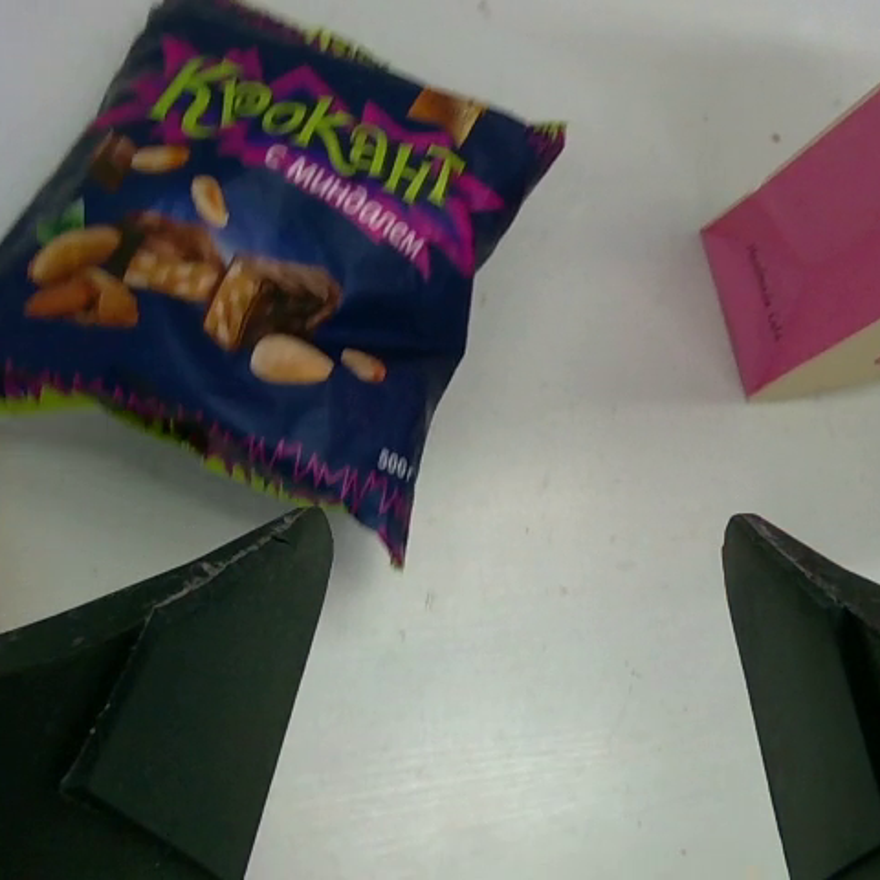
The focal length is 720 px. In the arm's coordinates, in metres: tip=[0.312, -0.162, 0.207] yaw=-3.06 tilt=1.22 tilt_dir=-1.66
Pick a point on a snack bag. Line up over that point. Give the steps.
Snack bag: at (242, 261)
Spot straight below the gripper: (358, 599)
Gap right in the image: about -0.063 m
Gap up in the image: about 0.111 m
Image right, in the arm's axes = (cos(yaw), sin(yaw)) = (cos(-3.06), sin(-3.06)) = (-0.997, -0.082)
Image up, in the arm's axes = (-sin(yaw), cos(yaw)) = (0.082, -0.997)
Move = gap right * image right + gap up * image up = -0.063 * (-0.997, -0.082) + 0.111 * (0.082, -0.997) = (0.072, -0.106) m
Goal = tip + move = (0.312, -0.162) + (0.072, -0.106) = (0.384, -0.268) m
Length of the move = sqrt(0.072^2 + (-0.106)^2) = 0.128 m
Lined up already (within 0.02 m)? 0.128 >= 0.02, so no
